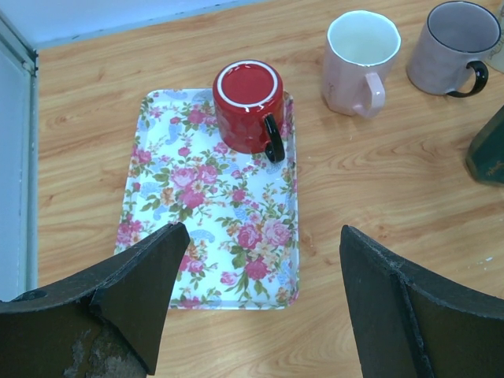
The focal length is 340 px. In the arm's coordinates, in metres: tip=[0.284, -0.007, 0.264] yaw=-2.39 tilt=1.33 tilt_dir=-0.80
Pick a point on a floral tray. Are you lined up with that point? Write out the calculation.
Floral tray: at (198, 197)
Where the gripper would land, going straight down: (274, 304)
Error right in the picture ≈ -0.095 m
Error up in the picture ≈ 0.130 m
Picture right, in the arm's axes = (cos(yaw), sin(yaw)) = (cos(-2.39), sin(-2.39)) = (-0.731, -0.683)
Picture up, in the arm's axes = (-sin(yaw), cos(yaw)) = (0.683, -0.731)
Move = error right × picture right + error up × picture up = -0.095 × (-0.731, -0.683) + 0.130 × (0.683, -0.731) = (0.158, -0.030) m
Target = tip + move = (0.284, -0.007) + (0.158, -0.030) = (0.442, -0.037) m
Distance to move = √(0.158² + (-0.030)²) = 0.161 m
Lined up (within 0.02 m)? 0.161 ≥ 0.02, so no
